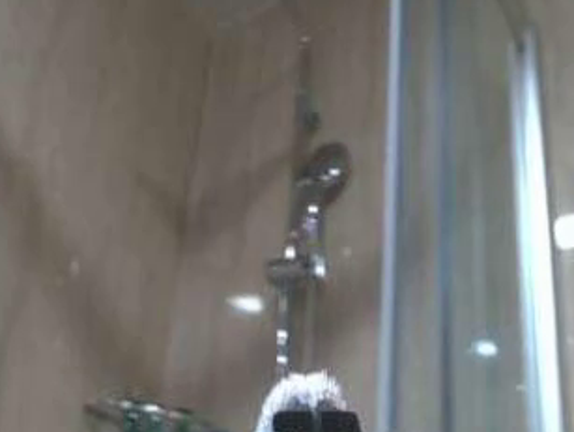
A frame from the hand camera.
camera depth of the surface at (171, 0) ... 167.1 centimetres.
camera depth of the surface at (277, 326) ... 130.0 centimetres.
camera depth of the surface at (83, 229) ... 132.3 centimetres.
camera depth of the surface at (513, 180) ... 102.4 centimetres.
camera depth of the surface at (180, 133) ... 162.3 centimetres.
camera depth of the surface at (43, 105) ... 129.0 centimetres.
